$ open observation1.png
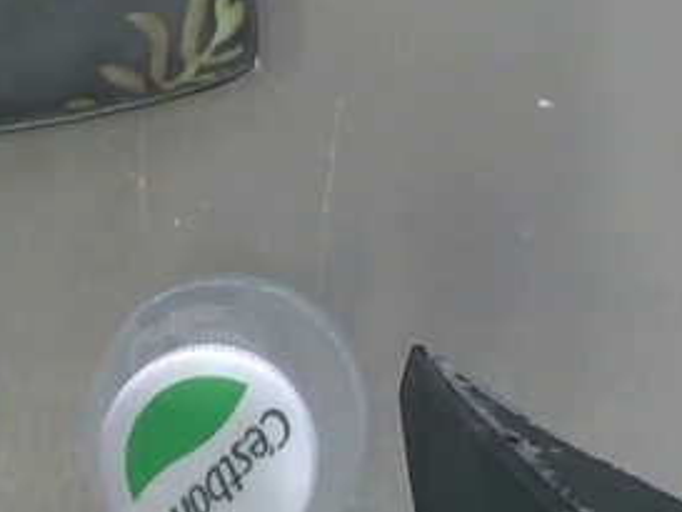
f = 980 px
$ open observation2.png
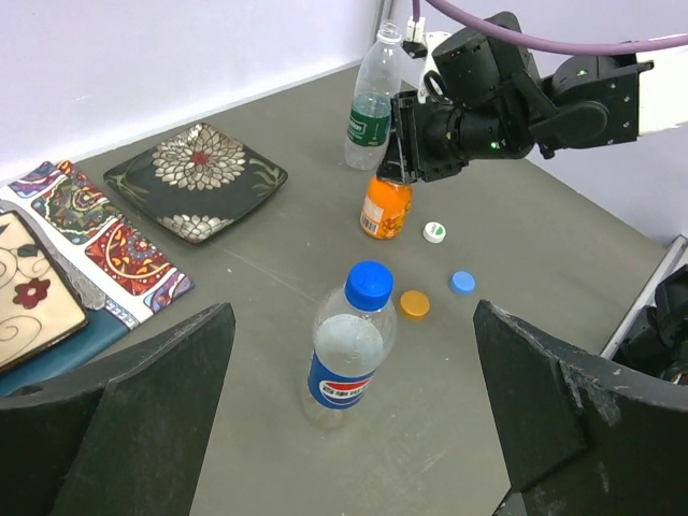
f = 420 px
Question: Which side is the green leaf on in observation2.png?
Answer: left

